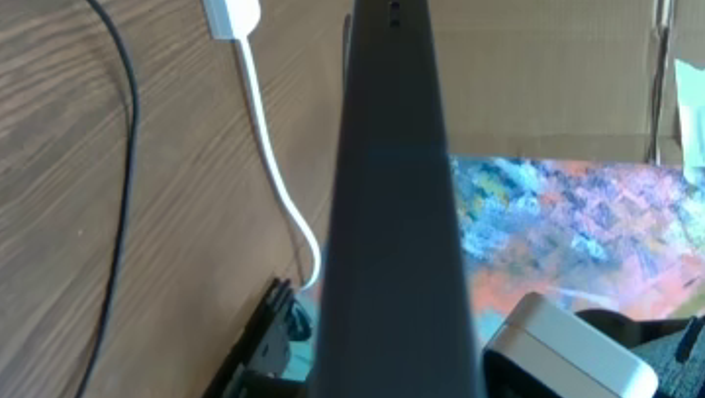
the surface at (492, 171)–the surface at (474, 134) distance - 7.9 cm
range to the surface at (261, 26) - 67.3 cm
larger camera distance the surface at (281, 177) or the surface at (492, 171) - the surface at (492, 171)
